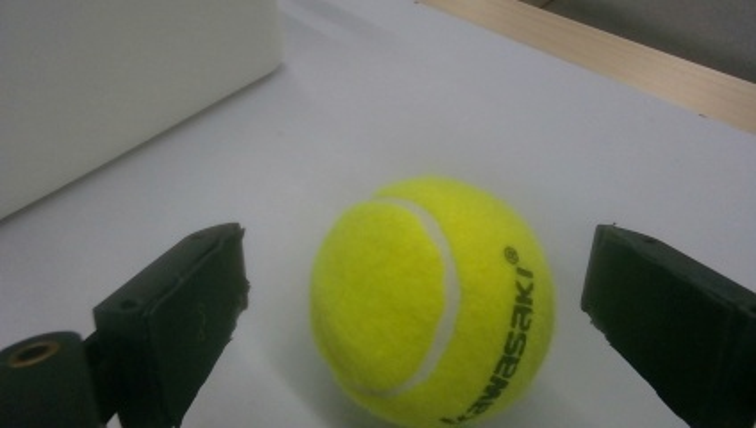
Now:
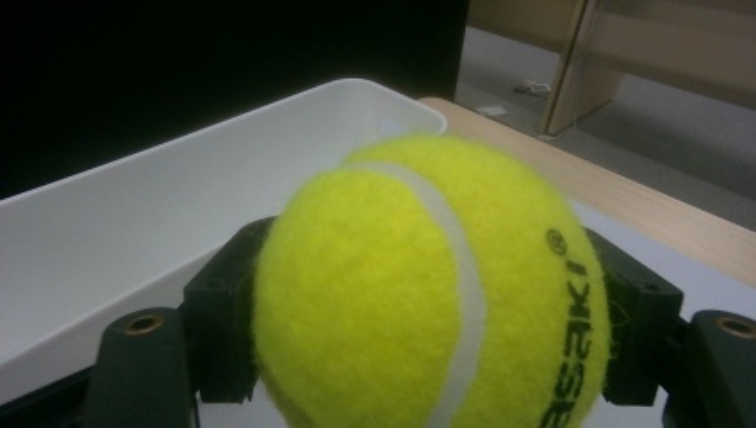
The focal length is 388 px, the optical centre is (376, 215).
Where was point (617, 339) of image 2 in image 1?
on the gripper
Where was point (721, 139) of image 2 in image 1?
[678, 22]
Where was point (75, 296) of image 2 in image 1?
out of view
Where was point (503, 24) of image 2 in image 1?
out of view
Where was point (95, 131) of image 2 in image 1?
out of view
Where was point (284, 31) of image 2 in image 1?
out of view
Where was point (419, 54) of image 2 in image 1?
out of view
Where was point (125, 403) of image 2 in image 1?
on the gripper
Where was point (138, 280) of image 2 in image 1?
out of view
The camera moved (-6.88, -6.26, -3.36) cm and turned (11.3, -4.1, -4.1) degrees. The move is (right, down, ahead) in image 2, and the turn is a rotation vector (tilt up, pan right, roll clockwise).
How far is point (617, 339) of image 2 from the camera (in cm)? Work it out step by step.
In image 1: it moves with the camera, so can't triangulate
Depth ≈ 7.3 cm
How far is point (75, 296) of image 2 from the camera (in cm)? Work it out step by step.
In image 1: out of view, so can't triangulate
Depth ≈ 20.9 cm
